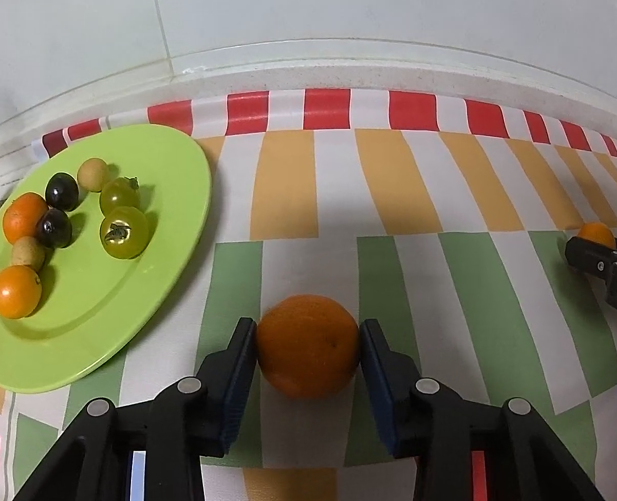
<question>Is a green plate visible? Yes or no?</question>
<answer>Yes.</answer>
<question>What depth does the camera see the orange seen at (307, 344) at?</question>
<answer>3.9 inches.</answer>
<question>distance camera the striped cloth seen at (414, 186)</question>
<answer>7.6 inches.</answer>
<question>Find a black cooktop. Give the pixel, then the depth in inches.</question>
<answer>I don't see a black cooktop.</answer>
